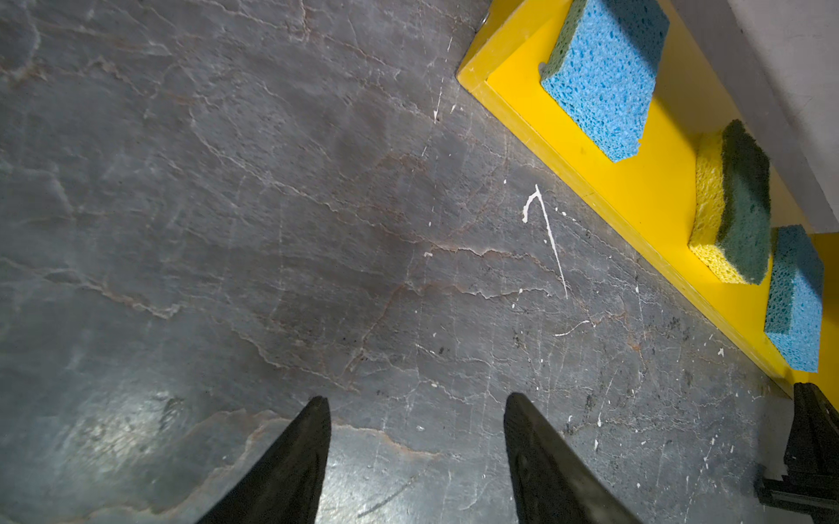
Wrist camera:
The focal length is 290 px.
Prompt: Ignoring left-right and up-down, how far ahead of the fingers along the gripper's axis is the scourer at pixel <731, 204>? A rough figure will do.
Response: 15 cm.

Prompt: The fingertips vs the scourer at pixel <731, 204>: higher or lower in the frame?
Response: Lower.

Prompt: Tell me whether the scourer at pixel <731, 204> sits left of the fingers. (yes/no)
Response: No.

